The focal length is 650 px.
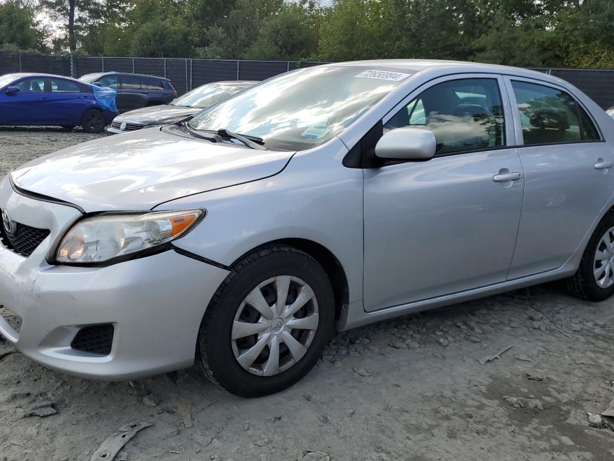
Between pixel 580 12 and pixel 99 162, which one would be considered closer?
pixel 99 162

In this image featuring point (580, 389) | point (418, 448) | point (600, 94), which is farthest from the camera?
point (600, 94)

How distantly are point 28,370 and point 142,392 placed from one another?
61 cm

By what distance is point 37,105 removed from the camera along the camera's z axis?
1529 centimetres

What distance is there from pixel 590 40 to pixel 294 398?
94.5ft

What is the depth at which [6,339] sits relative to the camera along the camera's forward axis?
9.55 feet

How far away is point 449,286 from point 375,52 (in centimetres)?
3673

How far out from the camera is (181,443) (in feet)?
8.89

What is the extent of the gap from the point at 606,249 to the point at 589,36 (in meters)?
26.0

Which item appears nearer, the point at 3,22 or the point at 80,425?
the point at 80,425

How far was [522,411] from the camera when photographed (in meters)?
3.13

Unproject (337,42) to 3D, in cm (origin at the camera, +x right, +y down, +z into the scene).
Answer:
(181, -1126, 3920)

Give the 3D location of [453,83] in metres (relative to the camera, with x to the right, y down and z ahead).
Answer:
(0.85, -0.86, 3.80)

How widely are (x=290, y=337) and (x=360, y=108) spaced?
1267 millimetres

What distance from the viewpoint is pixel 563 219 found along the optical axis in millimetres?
4241

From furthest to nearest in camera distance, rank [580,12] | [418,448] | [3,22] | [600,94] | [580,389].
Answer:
1. [3,22]
2. [580,12]
3. [600,94]
4. [580,389]
5. [418,448]

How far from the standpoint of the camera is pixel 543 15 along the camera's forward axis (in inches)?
1159

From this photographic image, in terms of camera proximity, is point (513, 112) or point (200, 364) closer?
point (200, 364)

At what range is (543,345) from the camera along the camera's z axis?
13.0 ft

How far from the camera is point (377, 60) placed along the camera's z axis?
4196 millimetres

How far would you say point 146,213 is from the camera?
2672mm

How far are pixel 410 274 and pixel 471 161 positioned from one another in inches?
30.9

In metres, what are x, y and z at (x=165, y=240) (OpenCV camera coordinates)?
(-0.57, 0.04, 2.65)
